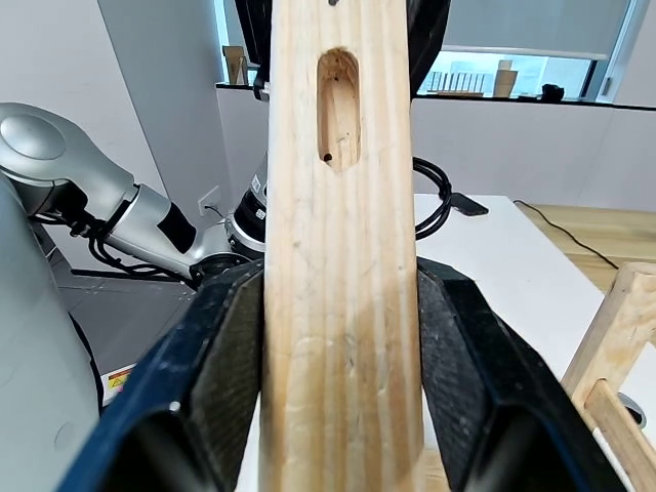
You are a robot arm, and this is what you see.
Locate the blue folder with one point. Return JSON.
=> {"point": null}
